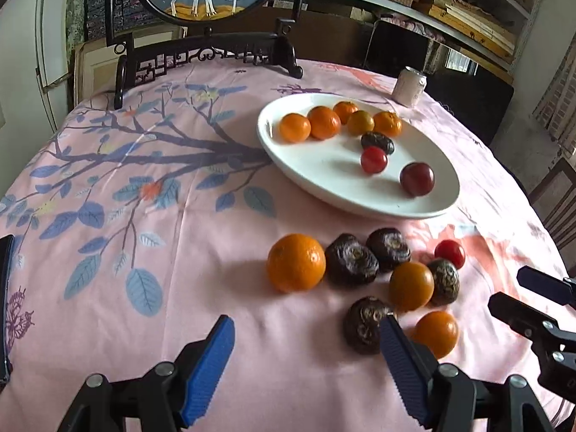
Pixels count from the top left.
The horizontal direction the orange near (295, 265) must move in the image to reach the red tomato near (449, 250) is right.
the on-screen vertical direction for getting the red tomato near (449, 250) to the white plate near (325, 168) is up
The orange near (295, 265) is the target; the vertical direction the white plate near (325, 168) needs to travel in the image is down.
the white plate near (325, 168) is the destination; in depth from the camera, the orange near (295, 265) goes farther
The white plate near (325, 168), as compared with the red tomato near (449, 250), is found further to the left in the image.
